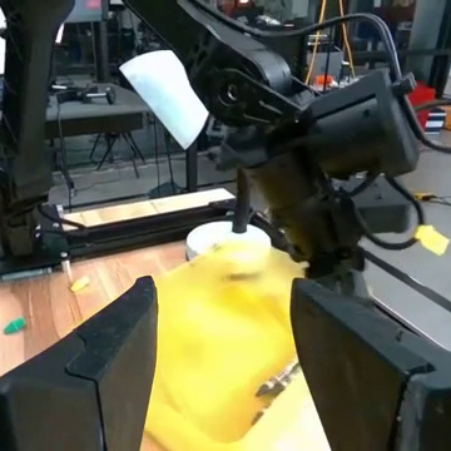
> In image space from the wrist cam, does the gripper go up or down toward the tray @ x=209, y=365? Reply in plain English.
Shift down.
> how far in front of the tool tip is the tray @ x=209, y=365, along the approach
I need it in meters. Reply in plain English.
Roughly 0.246 m.
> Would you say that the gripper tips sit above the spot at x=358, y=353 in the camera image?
Yes.
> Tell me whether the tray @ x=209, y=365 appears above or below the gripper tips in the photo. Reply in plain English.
In the photo, the tray @ x=209, y=365 is below the gripper tips.
